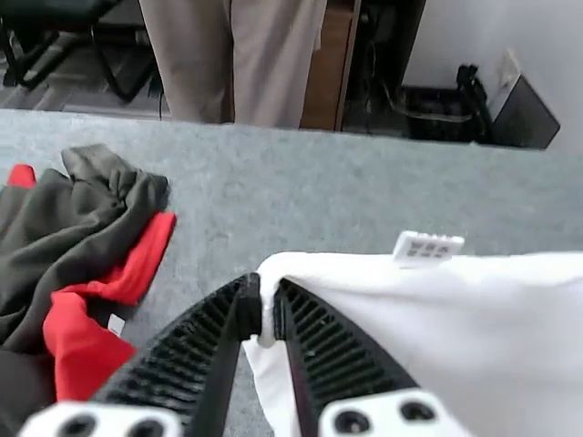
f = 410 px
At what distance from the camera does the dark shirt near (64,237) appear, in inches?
Roughly 14.8 in.

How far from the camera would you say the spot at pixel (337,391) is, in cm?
8.4 cm from the camera.

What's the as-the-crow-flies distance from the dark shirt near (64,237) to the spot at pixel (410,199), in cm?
It's about 33.8 cm.

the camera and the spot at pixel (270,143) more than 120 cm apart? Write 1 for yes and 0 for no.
0

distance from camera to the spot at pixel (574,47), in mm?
That's 964 mm.

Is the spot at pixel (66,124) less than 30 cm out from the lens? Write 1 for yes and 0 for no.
0

